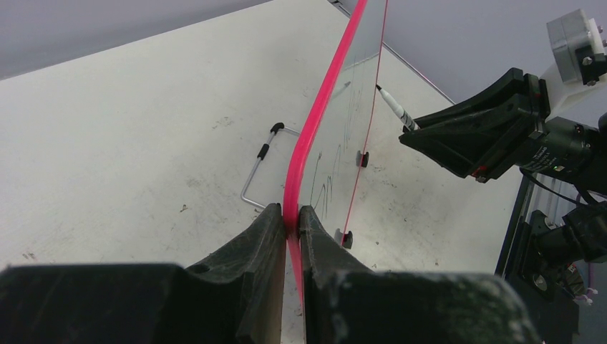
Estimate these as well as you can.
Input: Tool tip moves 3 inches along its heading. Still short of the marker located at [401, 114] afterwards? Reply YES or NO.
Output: YES
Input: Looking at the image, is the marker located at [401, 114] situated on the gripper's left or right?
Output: right
